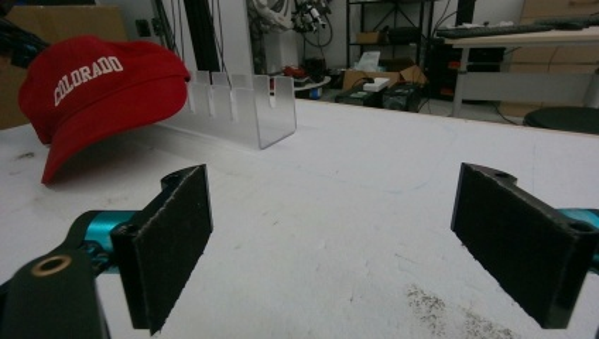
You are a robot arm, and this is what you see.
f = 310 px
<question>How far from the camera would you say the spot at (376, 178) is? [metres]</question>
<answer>Depth: 0.264 m.</answer>
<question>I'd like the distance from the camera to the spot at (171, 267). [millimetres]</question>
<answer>The spot at (171, 267) sits about 76 mm away.</answer>
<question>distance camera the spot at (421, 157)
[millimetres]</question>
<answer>The spot at (421, 157) sits about 295 mm away.</answer>
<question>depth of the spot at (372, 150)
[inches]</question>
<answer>12.5 in from the camera.</answer>
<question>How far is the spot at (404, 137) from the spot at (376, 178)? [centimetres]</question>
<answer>Straight line: 10.3 cm.</answer>
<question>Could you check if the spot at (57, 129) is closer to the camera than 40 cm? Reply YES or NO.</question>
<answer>YES</answer>
